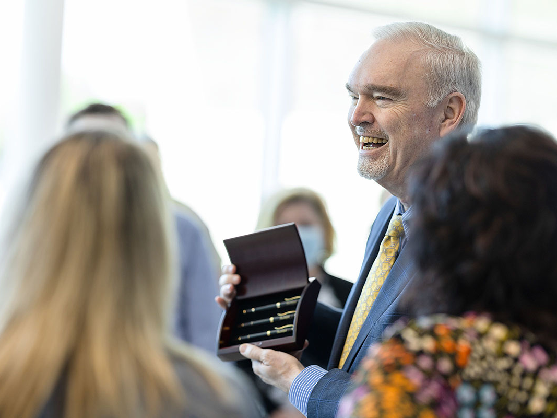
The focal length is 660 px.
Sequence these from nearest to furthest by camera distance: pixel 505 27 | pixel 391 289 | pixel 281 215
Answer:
pixel 391 289 → pixel 281 215 → pixel 505 27

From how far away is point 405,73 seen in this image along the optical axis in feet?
6.63

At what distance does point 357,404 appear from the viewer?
1029mm

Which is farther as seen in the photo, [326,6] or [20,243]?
[326,6]

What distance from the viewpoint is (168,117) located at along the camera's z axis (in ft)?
17.7

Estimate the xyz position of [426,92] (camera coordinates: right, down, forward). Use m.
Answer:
(0.45, -0.35, 2.02)

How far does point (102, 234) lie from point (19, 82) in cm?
378

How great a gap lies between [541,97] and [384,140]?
17.3 feet

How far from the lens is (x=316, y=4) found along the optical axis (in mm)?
5796

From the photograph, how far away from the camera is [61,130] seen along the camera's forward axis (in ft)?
15.0

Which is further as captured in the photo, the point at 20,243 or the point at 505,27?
the point at 505,27

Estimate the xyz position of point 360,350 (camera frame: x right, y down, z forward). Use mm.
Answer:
(213, 369, 1730)

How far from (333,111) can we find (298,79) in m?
0.41

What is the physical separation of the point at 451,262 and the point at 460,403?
23 centimetres

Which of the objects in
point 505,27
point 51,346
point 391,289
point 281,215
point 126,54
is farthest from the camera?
point 505,27

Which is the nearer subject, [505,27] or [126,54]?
[126,54]

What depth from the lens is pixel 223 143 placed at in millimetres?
5582

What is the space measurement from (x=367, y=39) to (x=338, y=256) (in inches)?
77.3

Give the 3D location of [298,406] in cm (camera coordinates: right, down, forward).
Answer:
(5, 51, 171)

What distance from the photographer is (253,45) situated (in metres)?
5.69

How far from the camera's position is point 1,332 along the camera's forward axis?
3.38ft

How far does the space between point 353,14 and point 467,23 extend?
118 centimetres

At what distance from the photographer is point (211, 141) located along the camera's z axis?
18.1 ft
